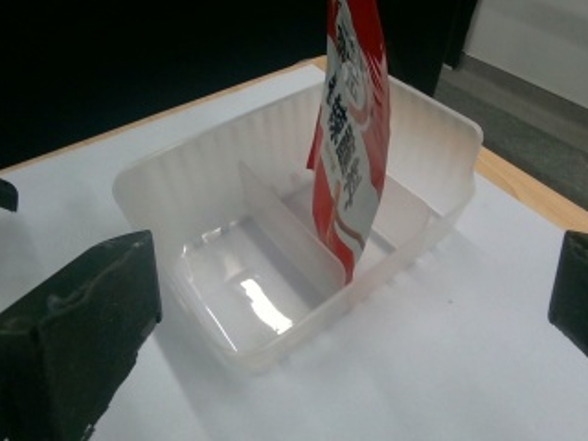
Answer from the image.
distance from camera to the bin at <171, 188>? Report lengths in cm. Answer: 29.9
How far is the packet at <353, 138> from me, looking through this camera? Report lengths in cm. Answer: 23.5
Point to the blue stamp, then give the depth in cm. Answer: Not found.
Would the spot at pixel <462, 241> be more than 19 cm from the camera in this shot? (Y/N) Answer: Y.
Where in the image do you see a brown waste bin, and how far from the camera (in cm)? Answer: Not in the image.
